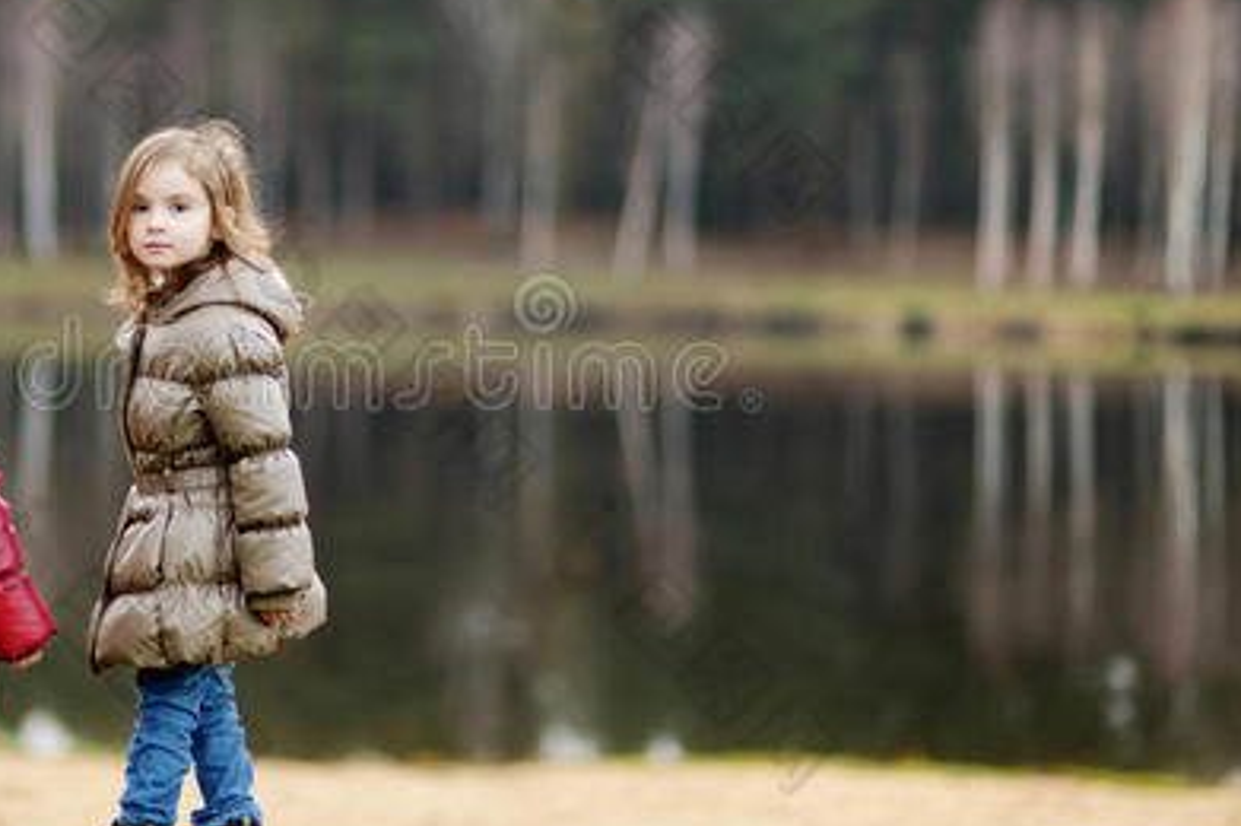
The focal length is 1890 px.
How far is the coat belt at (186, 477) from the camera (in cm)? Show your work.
Edges: (133, 480), (226, 476)
Physical size ≈ 22.6 cm
Size in pixels = √((226 − 133)² + (480 − 476)²) = 93 px
Distance from the camera = focal length × physical size / size in pixels = 1890 × 22.6 / 93 = 459.3 cm
